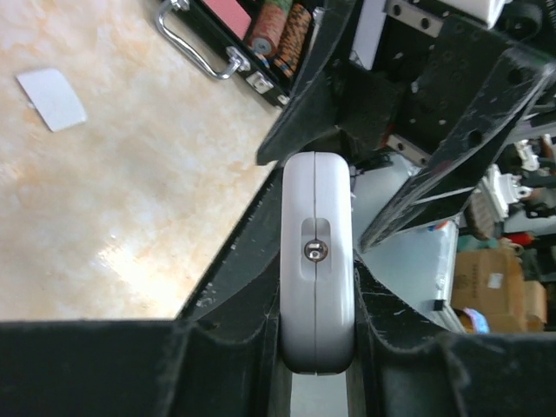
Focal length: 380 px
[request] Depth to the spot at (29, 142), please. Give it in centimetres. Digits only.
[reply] 32.1
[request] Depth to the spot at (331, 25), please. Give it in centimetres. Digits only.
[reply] 22.2
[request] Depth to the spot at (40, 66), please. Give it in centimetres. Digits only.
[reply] 33.9
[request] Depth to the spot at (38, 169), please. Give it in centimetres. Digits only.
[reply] 32.2
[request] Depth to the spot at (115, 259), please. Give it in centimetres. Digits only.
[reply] 35.2
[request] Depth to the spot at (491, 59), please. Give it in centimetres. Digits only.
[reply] 18.0
